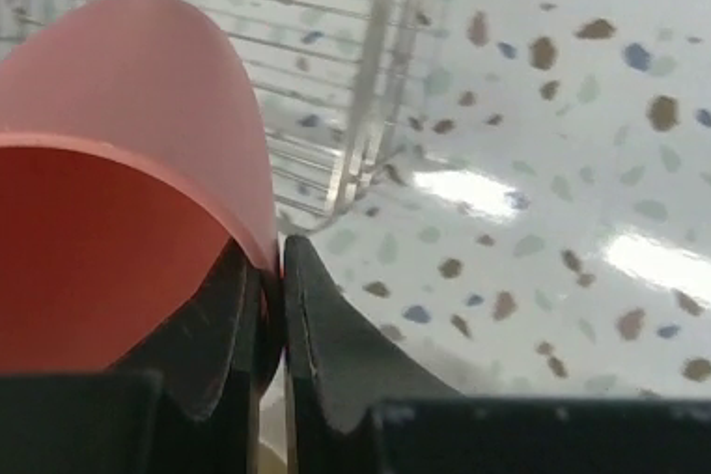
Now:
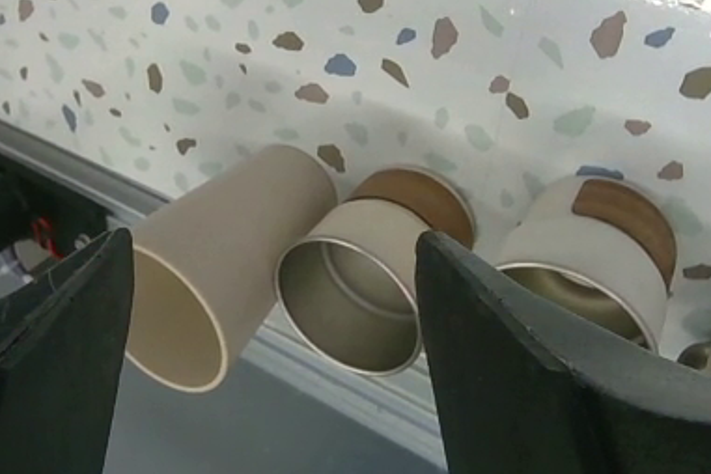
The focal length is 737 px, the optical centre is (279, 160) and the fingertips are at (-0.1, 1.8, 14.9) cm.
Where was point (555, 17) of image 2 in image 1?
[592, 304]
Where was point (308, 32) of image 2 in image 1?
[395, 285]
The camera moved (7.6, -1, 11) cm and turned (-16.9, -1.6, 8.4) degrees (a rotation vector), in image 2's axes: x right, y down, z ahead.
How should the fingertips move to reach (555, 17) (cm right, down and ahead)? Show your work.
In image 1: (592, 304)
Lens distortion: small
Corrected for the turn = (592, 304) rotated by (16.9, 1.6, -8.4) degrees = (617, 37)
Shift in x = 617 - 555 = 62 px
Pixels from centre = 617 - 279 = 338 px
Depth = (focal length * move right - pixels from centre * move ahead) / shift = (737 * 7.6 - 338 * 11) / 62 = (5601.2 - 3718) / 62 = 1883.2 / 62 = 30.4 cm
Right of the camera = (x - centre x) * depth / focal length = (555 - 279) * 30.4 / 737 = 11.4 cm
Down from the camera = (y - centre y) * depth / focal length = (17 - 160) * 30.4 / 737 = -5.9 cm
From the fingertips = (right, down, depth) - fingertips = (11.4, -5.9, 30.4) - (-0.1, 1.8, 14.9) = (11.5, -7.7, 15.5) cm
Between the fingers? no
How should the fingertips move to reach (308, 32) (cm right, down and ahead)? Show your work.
In image 1: (395, 285)
Lens distortion: small
Corrected for the turn = (395, 285) rotated by (16.9, 1.6, -8.4) degrees = (417, 47)
Shift in x = 417 - 308 = 109 px
Pixels from centre = 417 - 279 = 138 px
Depth = (focal length * move right - pixels from centre * move ahead) / shift = (737 * 7.6 - 138 * 11) / 109 = (5601.2 - 1518) / 109 = 4083.2 / 109 = 37.5 cm
Right of the camera = (x - centre x) * depth / focal length = (308 - 279) * 37.5 / 737 = 1.5 cm
Down from the camera = (y - centre y) * depth / focal length = (32 - 160) * 37.5 / 737 = -6.5 cm
From the fingertips = (right, down, depth) - fingertips = (1.5, -6.5, 37.5) - (-0.1, 1.8, 14.9) = (1.6, -8.3, 22.6) cm
Between the fingers? no
